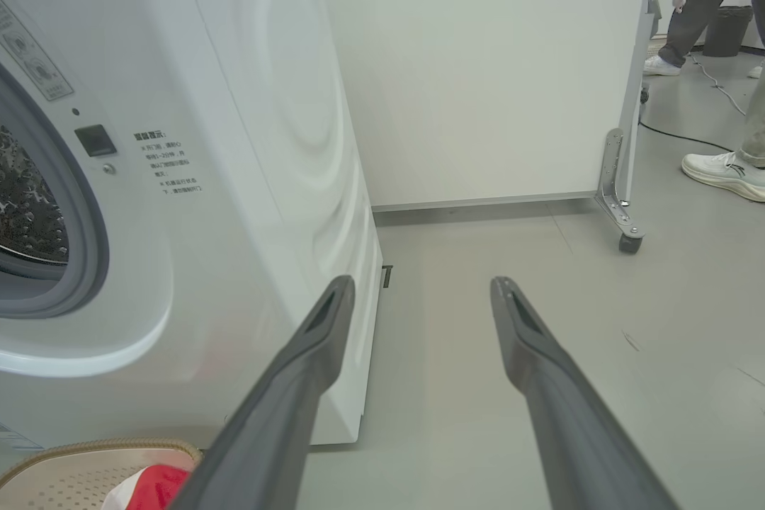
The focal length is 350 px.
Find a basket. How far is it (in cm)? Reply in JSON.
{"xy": [64, 479], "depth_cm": 40.6}
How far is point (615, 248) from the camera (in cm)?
79.2
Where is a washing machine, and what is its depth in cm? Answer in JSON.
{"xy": [164, 222], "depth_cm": 25.6}
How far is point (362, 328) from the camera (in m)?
0.582
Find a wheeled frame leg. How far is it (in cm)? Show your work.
Location: (630, 238)
Edges: (605, 145), (627, 252)
Apparent size = sqrt((627 - 605)^2 + (252 - 145)^2) = 109 px
Actual size ≈ 24.8 cm
Distance from the camera = focal length * actual size / apparent size = 350 * 24.8 / 109 = 79.6 cm
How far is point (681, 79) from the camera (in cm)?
179.8
